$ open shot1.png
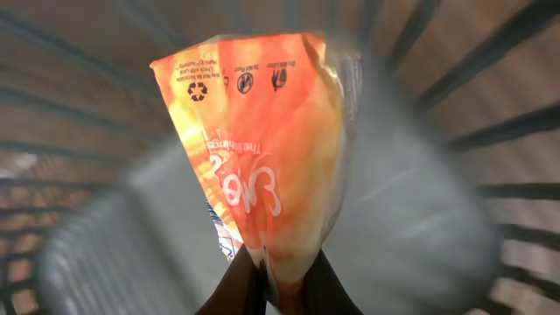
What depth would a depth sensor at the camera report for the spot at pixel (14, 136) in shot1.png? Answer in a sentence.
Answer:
It's about 0.155 metres away.
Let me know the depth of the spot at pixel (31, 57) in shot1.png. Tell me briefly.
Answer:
About 0.123 metres from the camera.
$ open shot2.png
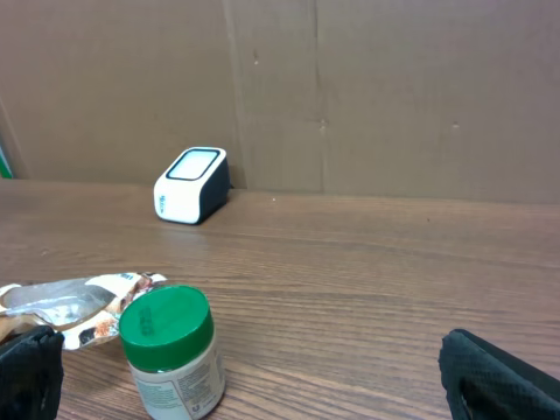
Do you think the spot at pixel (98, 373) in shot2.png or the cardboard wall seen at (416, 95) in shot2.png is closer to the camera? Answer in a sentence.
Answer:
The closer one is the spot at pixel (98, 373) in shot2.png.
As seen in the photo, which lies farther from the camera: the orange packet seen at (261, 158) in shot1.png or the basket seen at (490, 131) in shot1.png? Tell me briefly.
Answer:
The basket, I'd say.
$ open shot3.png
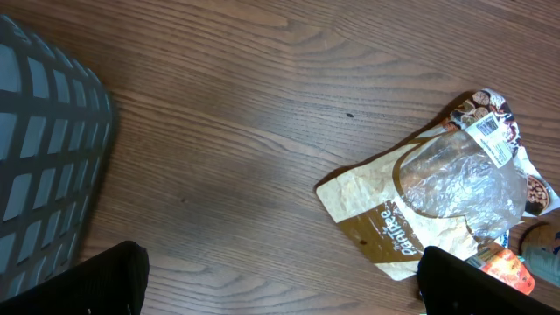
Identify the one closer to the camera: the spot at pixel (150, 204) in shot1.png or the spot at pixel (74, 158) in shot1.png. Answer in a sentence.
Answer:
I'd say the spot at pixel (74, 158) in shot1.png.
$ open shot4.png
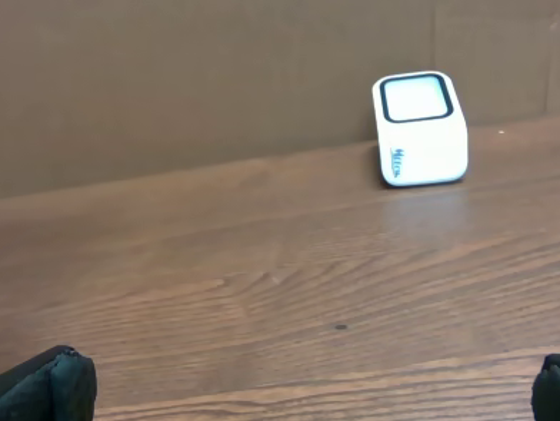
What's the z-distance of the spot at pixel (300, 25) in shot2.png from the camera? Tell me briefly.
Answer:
Close to 0.553 metres.
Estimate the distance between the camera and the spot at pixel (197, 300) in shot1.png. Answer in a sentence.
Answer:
I'd say 0.242 metres.
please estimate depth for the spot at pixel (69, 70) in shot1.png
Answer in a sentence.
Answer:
The camera is 0.139 metres from the spot at pixel (69, 70) in shot1.png.
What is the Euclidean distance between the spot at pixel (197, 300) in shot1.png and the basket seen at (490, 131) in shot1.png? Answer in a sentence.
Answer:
They're about 0.246 metres apart.
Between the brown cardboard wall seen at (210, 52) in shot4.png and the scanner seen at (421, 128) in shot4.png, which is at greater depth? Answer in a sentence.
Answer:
The brown cardboard wall lies farther out.
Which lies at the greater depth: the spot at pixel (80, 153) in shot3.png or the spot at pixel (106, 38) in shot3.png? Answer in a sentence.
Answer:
That would be the spot at pixel (106, 38) in shot3.png.
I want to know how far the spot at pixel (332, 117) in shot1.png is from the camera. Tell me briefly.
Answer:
About 0.072 metres.
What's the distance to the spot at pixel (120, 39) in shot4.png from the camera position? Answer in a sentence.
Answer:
The depth is 0.593 metres.
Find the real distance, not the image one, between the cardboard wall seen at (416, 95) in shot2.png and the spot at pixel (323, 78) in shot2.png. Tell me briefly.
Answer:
~0.139 metres
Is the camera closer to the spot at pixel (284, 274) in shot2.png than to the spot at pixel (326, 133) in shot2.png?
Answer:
yep
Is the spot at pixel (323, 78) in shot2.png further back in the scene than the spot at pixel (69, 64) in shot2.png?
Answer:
nope
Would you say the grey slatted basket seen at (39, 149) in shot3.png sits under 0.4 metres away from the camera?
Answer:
yep
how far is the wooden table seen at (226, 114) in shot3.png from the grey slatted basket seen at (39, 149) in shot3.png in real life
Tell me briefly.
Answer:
Best guess: 0.166 metres.
